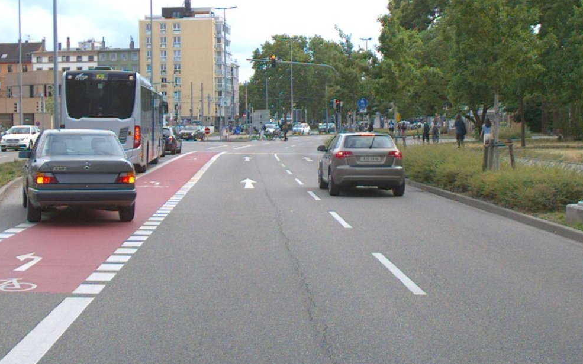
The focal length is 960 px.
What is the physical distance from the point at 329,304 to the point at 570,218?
26.3ft

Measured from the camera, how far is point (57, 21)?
1532 inches

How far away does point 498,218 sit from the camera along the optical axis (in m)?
16.4

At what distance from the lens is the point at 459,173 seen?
22520 mm

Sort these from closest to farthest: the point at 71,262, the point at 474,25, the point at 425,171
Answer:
the point at 71,262 < the point at 474,25 < the point at 425,171

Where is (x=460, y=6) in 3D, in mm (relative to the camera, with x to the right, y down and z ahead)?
(3807, -3796, 21563)

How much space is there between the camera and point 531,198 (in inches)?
661

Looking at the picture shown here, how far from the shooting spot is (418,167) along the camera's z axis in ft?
83.0

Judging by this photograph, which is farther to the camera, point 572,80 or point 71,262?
point 572,80

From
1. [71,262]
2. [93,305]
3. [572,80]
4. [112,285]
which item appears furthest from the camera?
[572,80]

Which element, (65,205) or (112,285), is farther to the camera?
(65,205)

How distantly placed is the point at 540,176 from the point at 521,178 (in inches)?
18.8

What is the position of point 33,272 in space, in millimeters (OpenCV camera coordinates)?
(-2695, 896, 9964)

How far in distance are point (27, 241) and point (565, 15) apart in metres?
36.3

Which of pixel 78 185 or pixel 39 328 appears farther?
pixel 78 185

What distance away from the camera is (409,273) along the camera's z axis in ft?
33.5

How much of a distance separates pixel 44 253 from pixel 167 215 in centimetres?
522

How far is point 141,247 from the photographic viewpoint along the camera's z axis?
1203 cm

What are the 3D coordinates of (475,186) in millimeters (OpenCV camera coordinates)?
(3929, 80, 20612)

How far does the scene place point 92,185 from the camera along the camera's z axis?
14179mm

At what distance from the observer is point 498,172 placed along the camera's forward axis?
1876 cm

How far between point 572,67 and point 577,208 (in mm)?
28696

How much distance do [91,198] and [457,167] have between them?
442 inches
